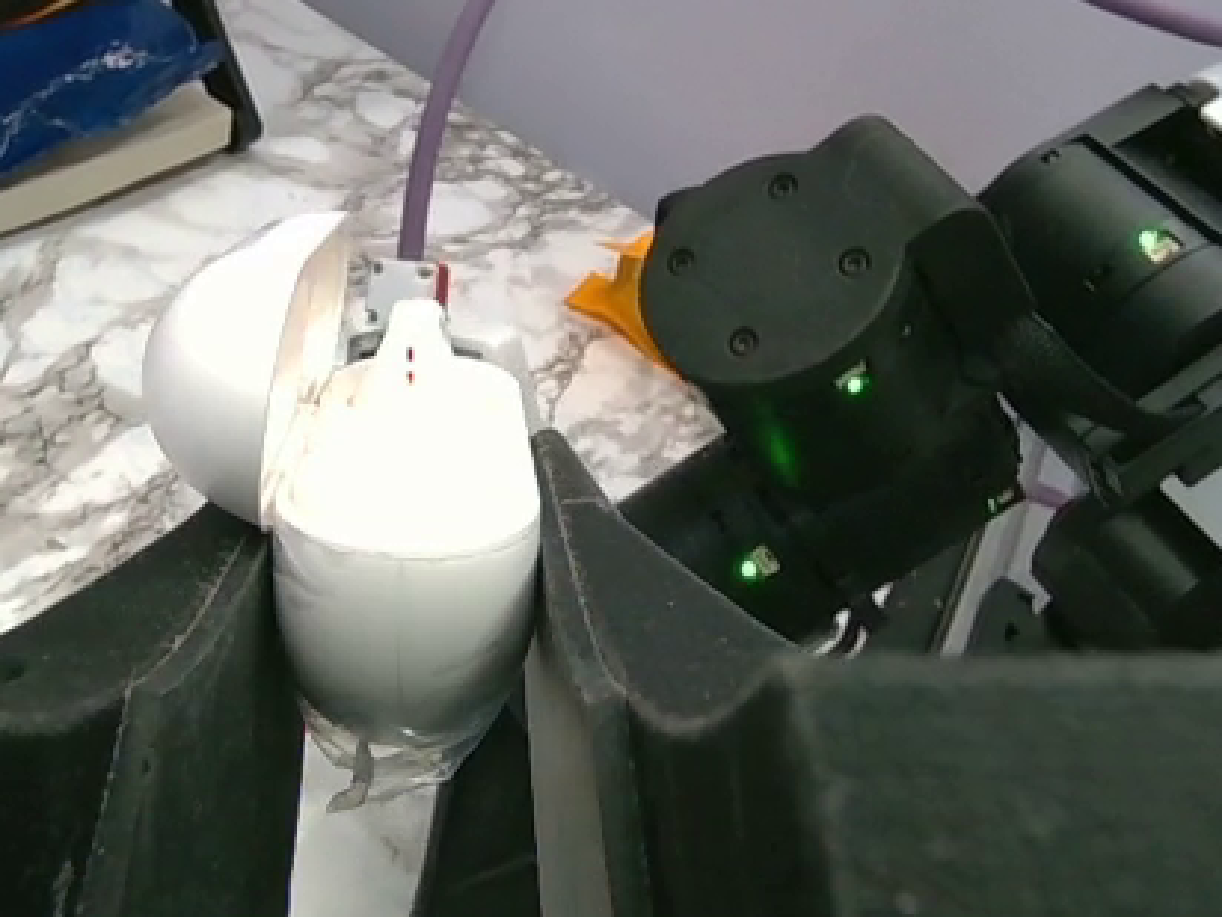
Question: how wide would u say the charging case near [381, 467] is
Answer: around 1.9 in

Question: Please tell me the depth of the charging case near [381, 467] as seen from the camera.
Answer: around 4.0 in

